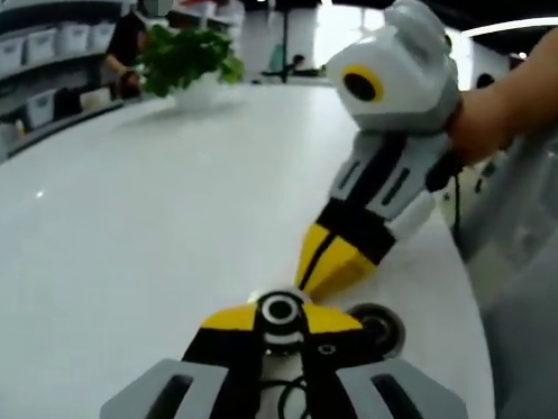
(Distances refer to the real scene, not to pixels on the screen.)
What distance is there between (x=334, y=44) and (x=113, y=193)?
5086mm

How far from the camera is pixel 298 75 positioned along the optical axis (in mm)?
3370

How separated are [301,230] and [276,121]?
1.406ft

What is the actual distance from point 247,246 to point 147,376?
151 mm

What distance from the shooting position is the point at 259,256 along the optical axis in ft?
0.620

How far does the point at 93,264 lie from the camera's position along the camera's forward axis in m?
0.161

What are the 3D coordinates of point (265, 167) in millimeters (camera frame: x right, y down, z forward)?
(-19, -58, 330)

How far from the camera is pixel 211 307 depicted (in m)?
0.146

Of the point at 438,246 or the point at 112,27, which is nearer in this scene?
the point at 438,246

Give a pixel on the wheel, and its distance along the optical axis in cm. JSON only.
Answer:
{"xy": [282, 311], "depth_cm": 12.7}

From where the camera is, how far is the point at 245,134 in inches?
18.54

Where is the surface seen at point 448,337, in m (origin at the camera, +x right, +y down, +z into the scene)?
(0.118, 0.092, 0.118)

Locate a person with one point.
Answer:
(135,43)

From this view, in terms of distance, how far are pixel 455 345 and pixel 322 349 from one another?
124mm

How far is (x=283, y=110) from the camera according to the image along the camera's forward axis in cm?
70.5

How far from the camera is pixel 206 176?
0.304m

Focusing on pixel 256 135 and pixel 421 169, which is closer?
pixel 421 169

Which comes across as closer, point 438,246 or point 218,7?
point 438,246

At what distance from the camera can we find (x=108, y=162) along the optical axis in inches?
13.72
